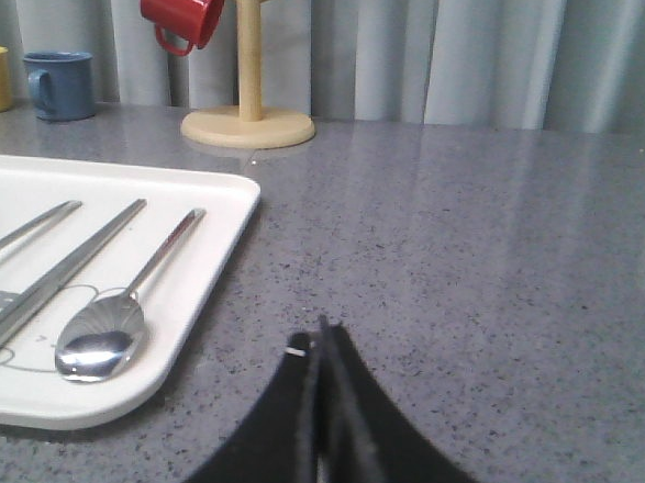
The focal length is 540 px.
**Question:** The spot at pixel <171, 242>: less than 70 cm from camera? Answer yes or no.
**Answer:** yes

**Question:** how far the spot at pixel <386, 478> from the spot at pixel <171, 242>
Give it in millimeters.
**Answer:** around 296 mm

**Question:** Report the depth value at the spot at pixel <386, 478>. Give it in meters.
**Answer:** around 0.065 m

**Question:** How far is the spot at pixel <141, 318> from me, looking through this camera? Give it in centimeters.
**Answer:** around 25.9 cm

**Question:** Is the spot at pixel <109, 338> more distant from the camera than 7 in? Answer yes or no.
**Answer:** yes

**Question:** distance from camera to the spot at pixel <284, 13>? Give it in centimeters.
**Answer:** around 63.3 cm

